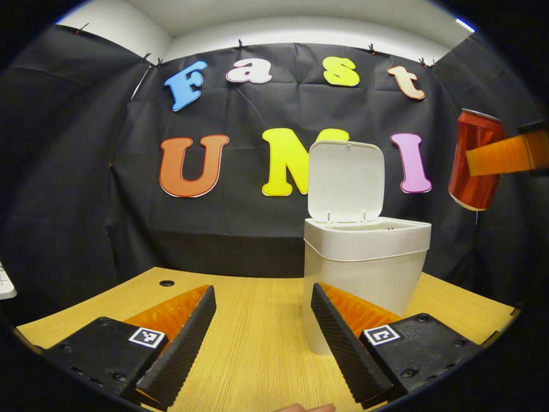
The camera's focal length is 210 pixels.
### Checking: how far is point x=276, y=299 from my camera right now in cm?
It's about 49.3 centimetres away.

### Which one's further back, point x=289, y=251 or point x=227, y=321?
Looks like point x=289, y=251.

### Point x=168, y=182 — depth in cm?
69.7 centimetres from the camera.

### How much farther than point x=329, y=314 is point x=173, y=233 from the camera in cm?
58.1 centimetres.

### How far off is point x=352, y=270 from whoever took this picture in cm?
Its depth is about 22.7 centimetres.

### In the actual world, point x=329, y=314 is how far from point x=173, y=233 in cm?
Estimated: 71.4 centimetres.

